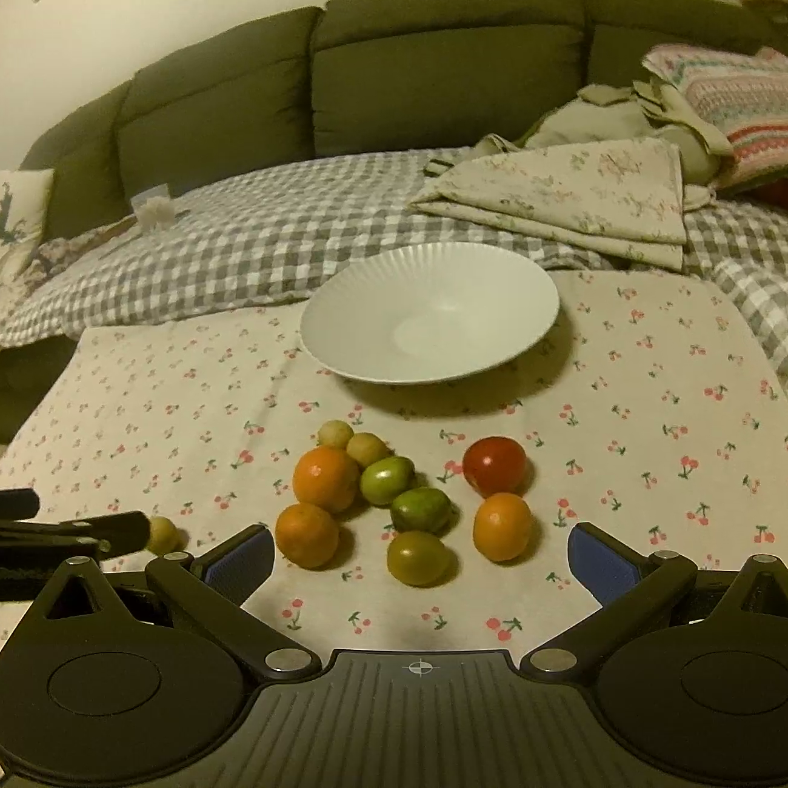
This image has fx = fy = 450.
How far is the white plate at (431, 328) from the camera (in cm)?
36.2
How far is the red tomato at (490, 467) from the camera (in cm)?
26.2
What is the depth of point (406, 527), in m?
0.24
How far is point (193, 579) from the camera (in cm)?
7.6
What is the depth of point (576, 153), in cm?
49.1
